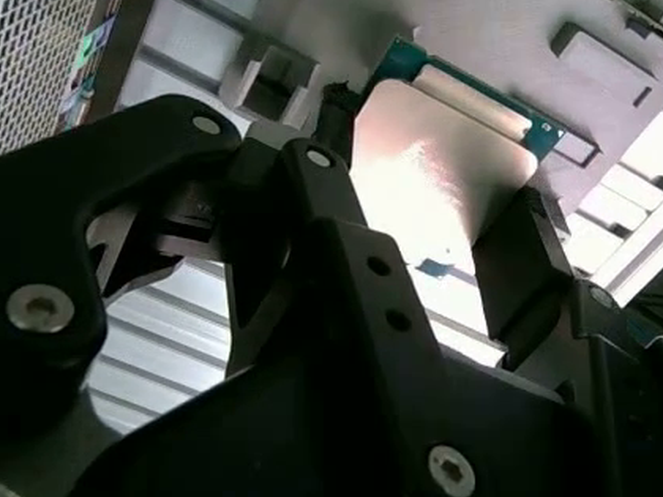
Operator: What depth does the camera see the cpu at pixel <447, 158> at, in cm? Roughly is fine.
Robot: 14 cm or so.
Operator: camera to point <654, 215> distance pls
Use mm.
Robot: The depth is 376 mm.
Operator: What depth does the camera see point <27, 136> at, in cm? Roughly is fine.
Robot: Close to 28 cm.
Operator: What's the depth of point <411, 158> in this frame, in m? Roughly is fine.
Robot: Looks like 0.14 m.
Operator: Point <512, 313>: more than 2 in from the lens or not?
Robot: Yes.
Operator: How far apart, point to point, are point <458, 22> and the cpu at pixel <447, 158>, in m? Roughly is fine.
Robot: It's about 0.20 m.
